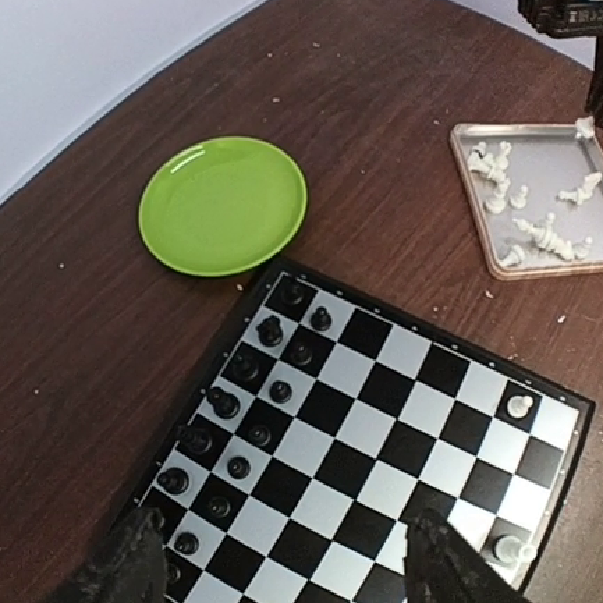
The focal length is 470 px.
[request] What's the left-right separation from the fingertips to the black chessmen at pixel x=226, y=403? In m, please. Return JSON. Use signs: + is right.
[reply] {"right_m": -0.040}
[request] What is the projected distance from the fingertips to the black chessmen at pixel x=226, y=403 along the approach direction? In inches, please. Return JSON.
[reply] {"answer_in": 7.6}
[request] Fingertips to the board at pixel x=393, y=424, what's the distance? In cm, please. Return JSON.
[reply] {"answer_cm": 23.3}
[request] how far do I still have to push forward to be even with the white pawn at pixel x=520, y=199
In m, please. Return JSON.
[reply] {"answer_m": 0.327}
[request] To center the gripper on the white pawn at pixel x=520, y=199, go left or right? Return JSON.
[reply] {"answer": "right"}
